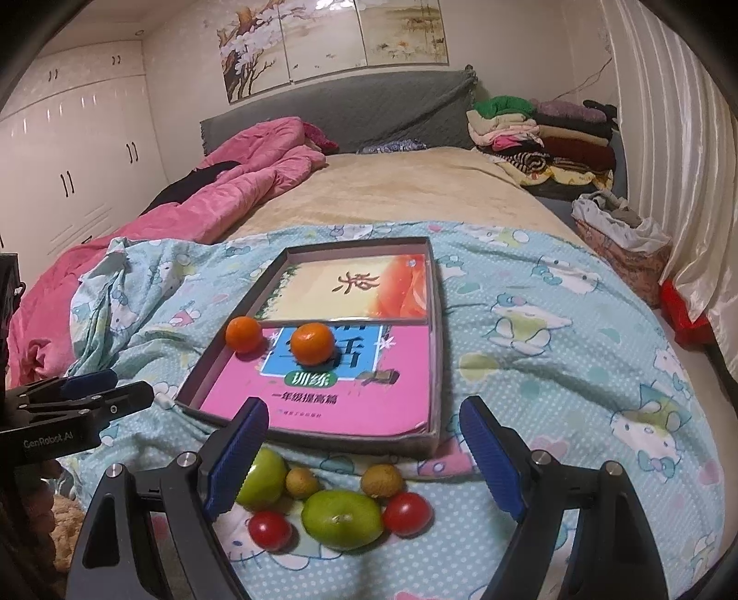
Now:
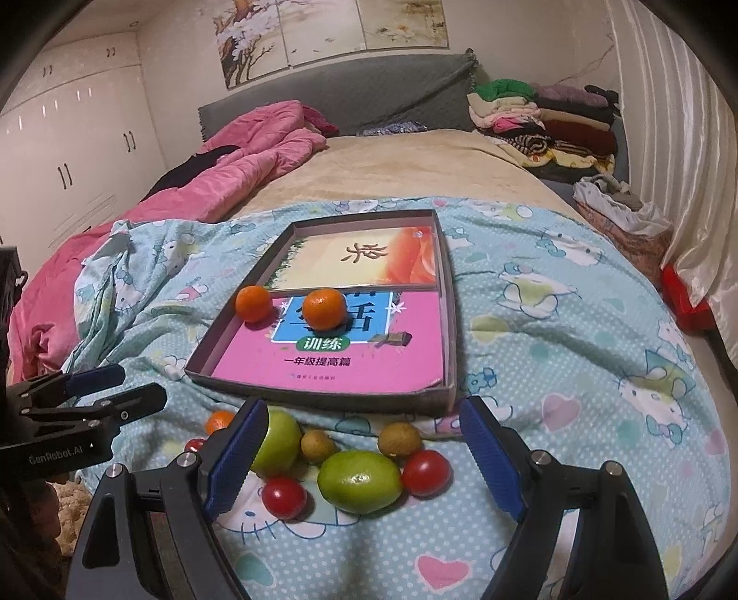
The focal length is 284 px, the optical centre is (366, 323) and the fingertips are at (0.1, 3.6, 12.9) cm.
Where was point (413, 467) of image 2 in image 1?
[394, 508]
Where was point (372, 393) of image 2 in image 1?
[357, 434]
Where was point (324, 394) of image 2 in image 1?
[310, 432]
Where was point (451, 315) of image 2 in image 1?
[439, 352]
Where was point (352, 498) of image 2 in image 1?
[333, 535]
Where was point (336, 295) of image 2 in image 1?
[325, 329]
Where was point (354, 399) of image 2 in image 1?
[339, 440]
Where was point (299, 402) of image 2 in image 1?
[285, 439]
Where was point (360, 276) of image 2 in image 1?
[351, 308]
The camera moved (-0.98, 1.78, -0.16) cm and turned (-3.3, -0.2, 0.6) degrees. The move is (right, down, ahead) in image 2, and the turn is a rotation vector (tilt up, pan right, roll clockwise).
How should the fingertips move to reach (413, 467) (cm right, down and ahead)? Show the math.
Same point in image 1: (394, 508)
Lens distortion: too large to triangulate
Depth ≈ 15.3 cm
Right of the camera ≈ 2.8 cm
Down from the camera ≈ 8.6 cm
Offset = (right, down, depth) − fingertips = (2.8, 8.6, 15.3) − (0.1, 3.6, 12.9) = (2.7, 5.0, 2.4) cm
Between the fingers? no
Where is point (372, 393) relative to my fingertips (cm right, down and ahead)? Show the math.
Same point in image 1: (357, 434)
Lens distortion: too large to triangulate
Depth ≈ 17.2 cm
Right of the camera = (x − centre x) × depth / focal length = (372 − 366) × 17.2 / 284 = 0.4 cm
Down from the camera = (y − centre y) × depth / focal length = (393 − 323) × 17.2 / 284 = 4.2 cm
Offset = (right, down, depth) − fingertips = (0.4, 4.2, 17.2) − (0.1, 3.6, 12.9) = (0.3, 0.6, 4.3) cm
Between the fingers? no
